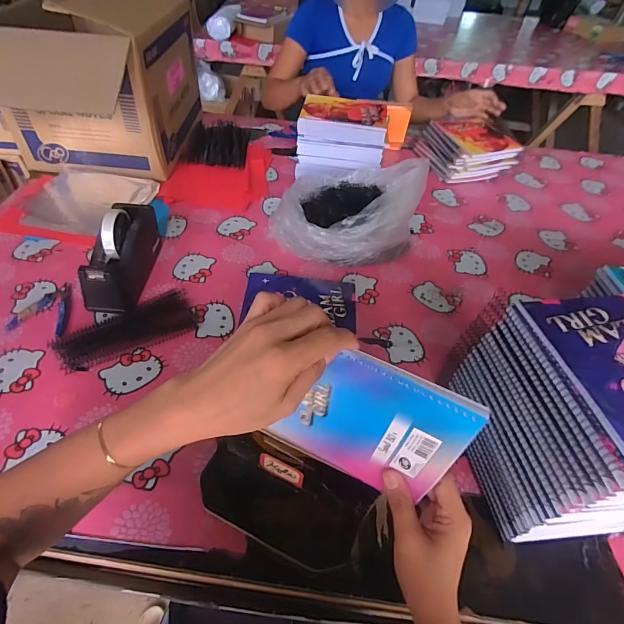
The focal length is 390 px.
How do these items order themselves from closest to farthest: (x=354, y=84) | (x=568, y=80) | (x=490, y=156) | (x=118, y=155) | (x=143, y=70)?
(x=143, y=70), (x=118, y=155), (x=490, y=156), (x=354, y=84), (x=568, y=80)

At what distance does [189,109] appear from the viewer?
1112 millimetres

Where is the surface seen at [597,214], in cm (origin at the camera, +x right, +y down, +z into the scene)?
(71.4, -24.3, 103.7)

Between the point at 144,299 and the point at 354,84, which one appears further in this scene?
the point at 354,84

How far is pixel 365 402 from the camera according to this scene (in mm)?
329

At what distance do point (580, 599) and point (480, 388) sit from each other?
9.86 inches

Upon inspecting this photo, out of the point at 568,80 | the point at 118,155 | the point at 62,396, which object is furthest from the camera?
the point at 568,80

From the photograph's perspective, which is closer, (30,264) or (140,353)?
(140,353)

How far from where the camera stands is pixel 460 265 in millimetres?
840

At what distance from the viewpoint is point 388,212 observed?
736 mm

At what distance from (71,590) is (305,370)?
4.283 feet

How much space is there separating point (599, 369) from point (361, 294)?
1.334ft

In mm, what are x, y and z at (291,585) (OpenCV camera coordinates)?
(-23, 300, 425)

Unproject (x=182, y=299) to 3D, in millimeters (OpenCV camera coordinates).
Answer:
(-231, -21, 683)

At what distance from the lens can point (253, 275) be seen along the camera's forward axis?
73.8 centimetres

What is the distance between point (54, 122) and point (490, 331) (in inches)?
39.52

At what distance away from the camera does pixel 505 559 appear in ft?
1.525

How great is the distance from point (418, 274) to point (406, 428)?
1.739 ft

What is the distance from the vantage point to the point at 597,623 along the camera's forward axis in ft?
1.457

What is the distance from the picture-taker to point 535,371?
41.6 centimetres

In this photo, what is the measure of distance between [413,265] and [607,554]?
0.531 m

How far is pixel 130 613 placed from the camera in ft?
3.536

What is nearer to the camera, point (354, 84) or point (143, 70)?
point (143, 70)
